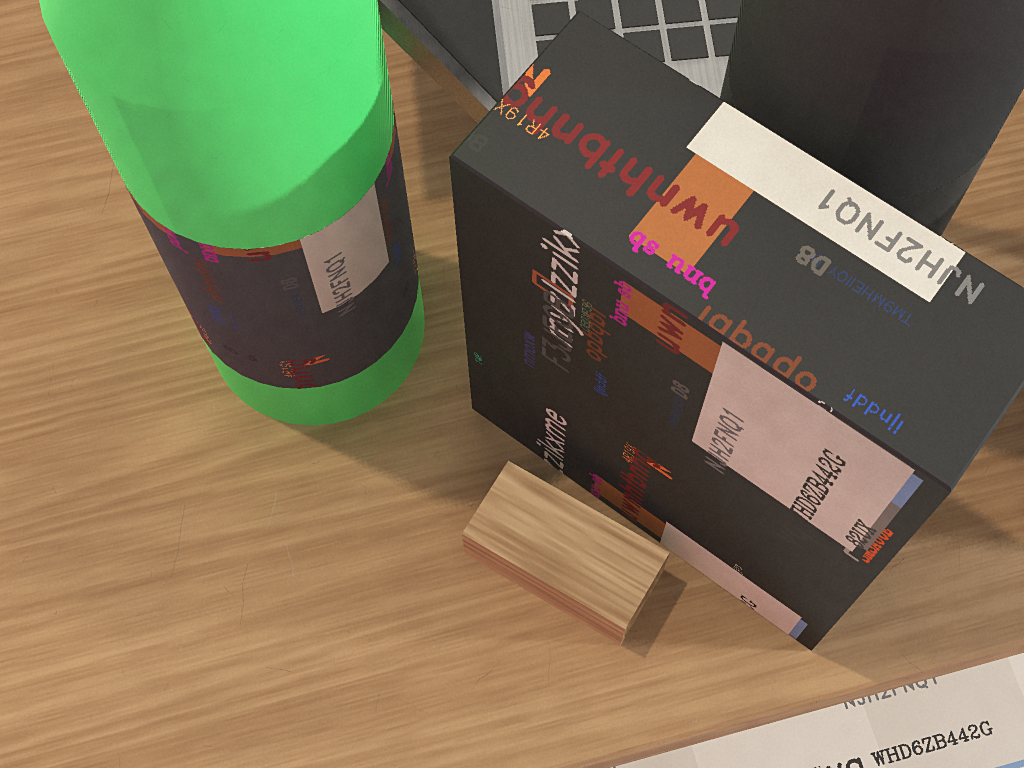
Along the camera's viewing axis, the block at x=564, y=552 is 546 millimetres out.
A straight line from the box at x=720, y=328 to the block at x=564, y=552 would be 175 millimetres long.
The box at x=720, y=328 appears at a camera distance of 393 millimetres.
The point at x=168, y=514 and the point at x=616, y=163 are 261 millimetres apart.
